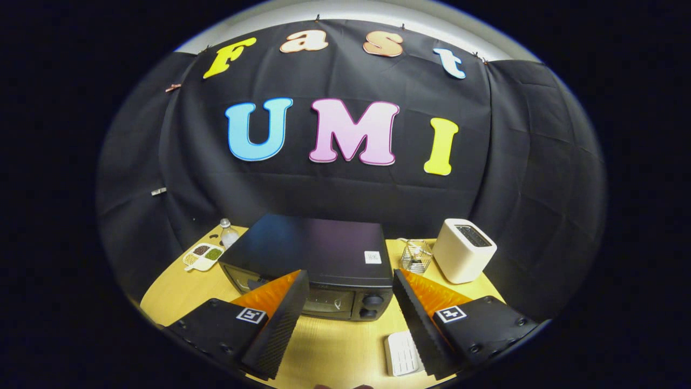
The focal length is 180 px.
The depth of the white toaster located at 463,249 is 37.4 cm.
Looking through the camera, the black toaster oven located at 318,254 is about 30.0 cm away.
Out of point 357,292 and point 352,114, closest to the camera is point 357,292.
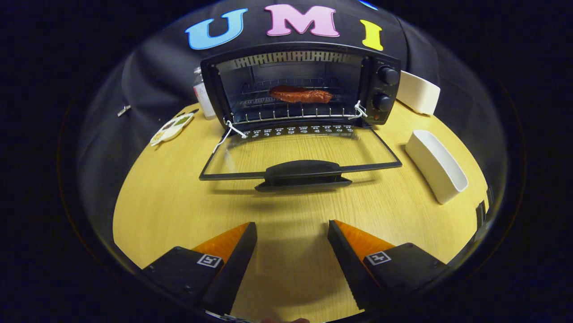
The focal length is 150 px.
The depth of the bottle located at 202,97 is 30.0 cm.
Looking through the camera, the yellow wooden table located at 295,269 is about 12.0 cm away.
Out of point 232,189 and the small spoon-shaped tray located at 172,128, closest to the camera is point 232,189.
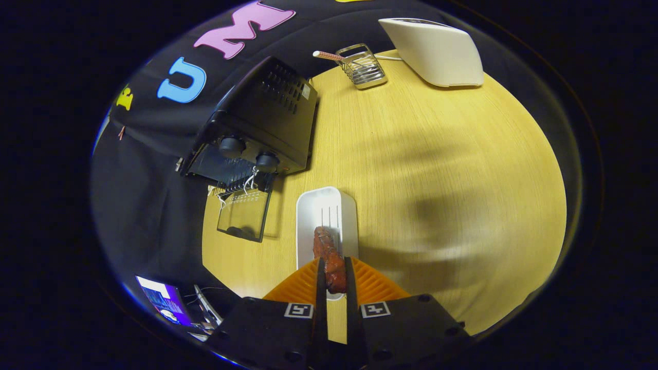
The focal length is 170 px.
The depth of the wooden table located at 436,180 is 18.6 cm.
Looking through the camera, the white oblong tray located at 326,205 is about 23.4 cm away.
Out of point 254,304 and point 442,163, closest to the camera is point 254,304.
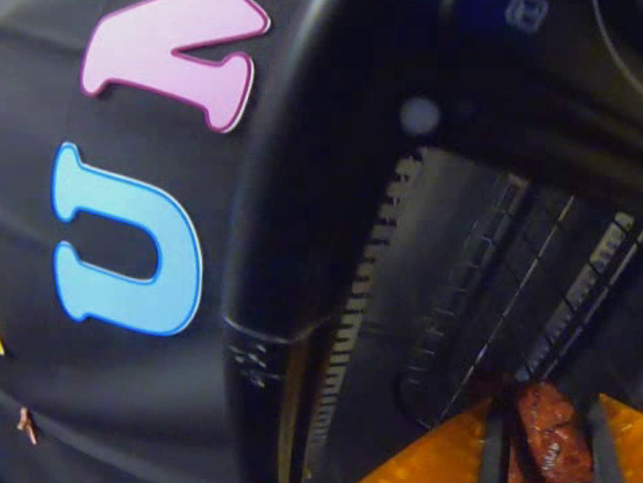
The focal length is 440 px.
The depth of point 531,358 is 25.3 cm.
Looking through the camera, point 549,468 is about 9.9 cm away.
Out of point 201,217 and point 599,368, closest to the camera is point 599,368.
